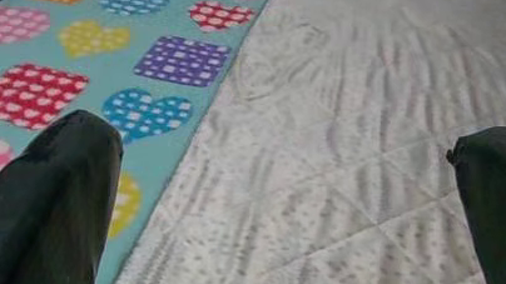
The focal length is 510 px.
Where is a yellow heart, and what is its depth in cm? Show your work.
Pixel: (85, 38)
Opposite edges: (61, 42), (127, 30)
Size in the image = √((127 - 61)² + (42 - 30)²) = 67 px
Real size ≈ 11.8 cm
Distance from the camera = focal length · real size / size in the image = 510 · 11.8 / 67 = 89.8 cm
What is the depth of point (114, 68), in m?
0.827
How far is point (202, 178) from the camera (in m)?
0.635
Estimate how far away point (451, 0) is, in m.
1.169
